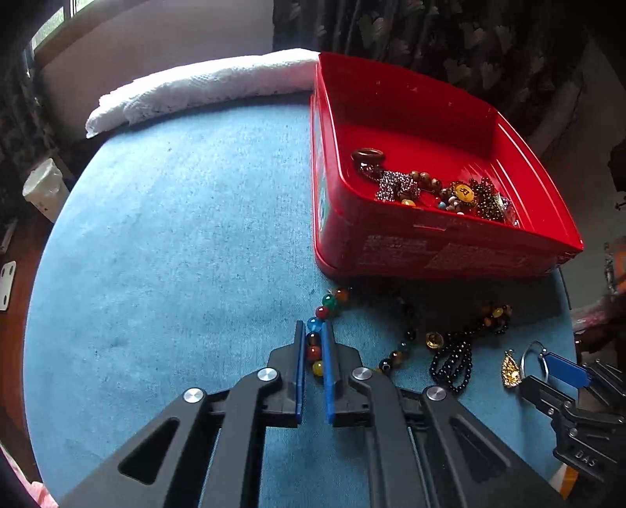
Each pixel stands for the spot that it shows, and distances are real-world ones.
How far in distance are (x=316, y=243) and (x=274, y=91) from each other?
223 millimetres

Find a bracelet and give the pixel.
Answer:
(326, 308)

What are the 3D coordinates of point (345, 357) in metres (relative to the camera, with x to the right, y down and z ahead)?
(0.012, 0.035, 0.087)

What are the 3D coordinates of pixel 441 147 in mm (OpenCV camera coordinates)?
(152, -140, 231)

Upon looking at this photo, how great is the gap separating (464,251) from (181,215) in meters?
0.180

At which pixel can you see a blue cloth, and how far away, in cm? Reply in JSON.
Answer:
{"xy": [176, 254], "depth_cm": 13.5}

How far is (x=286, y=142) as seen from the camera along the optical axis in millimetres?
192

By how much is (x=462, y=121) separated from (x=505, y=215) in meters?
0.159

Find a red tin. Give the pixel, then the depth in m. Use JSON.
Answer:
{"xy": [430, 250], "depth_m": 0.110}

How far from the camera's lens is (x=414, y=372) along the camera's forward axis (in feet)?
0.397

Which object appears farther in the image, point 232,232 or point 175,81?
point 175,81

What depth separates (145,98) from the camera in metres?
0.177

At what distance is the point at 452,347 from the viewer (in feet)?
0.403

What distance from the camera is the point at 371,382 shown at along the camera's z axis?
0.069 metres

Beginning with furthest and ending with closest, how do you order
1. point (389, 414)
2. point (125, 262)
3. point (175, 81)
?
point (175, 81), point (125, 262), point (389, 414)

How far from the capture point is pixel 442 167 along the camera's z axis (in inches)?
8.32

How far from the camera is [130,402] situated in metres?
0.091

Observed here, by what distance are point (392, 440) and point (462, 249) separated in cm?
10.2

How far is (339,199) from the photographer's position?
0.296 feet

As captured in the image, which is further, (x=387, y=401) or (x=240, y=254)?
(x=240, y=254)
